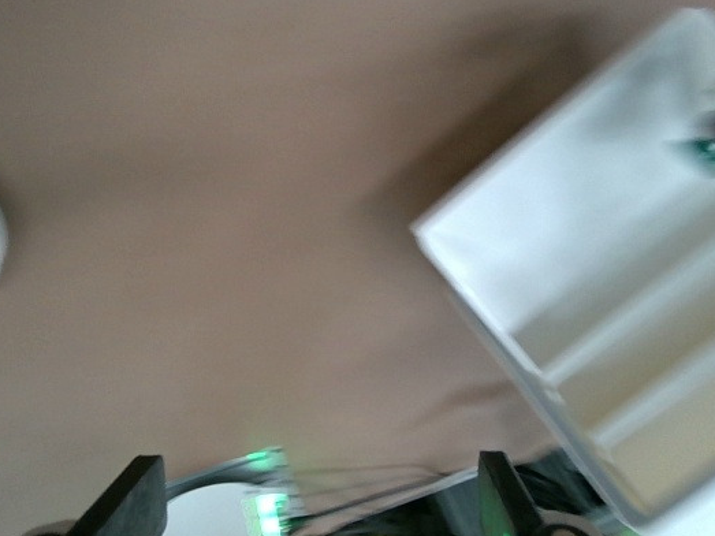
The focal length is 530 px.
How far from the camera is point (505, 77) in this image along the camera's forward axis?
44.5 centimetres

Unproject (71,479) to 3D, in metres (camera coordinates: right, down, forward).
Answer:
(-0.310, 0.229, 0.572)

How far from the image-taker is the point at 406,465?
30.97 inches

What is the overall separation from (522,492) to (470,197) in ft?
1.06

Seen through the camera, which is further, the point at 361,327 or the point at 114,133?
the point at 361,327

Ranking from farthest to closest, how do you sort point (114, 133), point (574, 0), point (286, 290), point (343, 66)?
point (286, 290) > point (574, 0) > point (343, 66) > point (114, 133)

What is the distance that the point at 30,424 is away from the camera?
0.51 meters

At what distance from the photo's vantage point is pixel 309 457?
0.69 meters

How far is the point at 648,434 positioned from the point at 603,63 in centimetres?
31.7

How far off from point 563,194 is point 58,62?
0.40m

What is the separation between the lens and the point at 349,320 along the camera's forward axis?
1.846 ft

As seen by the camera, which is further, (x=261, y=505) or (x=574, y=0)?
(x=261, y=505)

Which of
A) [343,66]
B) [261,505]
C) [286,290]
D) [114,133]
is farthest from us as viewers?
[261,505]

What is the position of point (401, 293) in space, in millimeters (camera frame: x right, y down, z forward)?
(46, 27, 563)

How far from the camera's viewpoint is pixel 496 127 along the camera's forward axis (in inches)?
18.67

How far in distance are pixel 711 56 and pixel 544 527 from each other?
41.9 cm

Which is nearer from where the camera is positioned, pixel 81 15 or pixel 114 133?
pixel 81 15

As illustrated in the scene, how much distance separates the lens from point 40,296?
0.43m

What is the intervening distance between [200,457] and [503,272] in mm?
407

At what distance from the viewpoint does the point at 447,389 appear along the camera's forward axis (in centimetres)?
70.1

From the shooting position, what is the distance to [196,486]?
637mm

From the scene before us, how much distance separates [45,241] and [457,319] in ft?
1.39

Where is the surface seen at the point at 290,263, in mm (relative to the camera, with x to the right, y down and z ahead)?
(-62, -5, 491)
